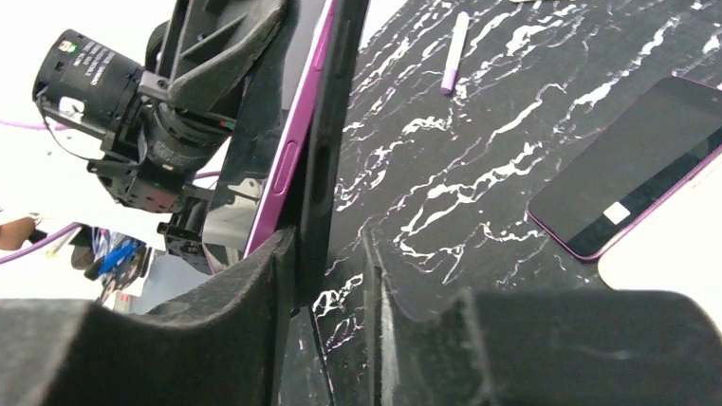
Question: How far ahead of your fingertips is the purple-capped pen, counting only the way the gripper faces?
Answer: Roughly 15.5 inches.

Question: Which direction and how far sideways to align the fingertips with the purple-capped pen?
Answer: Around 6.0 inches to the right.

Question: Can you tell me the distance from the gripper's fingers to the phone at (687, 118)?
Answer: Close to 11.2 inches.

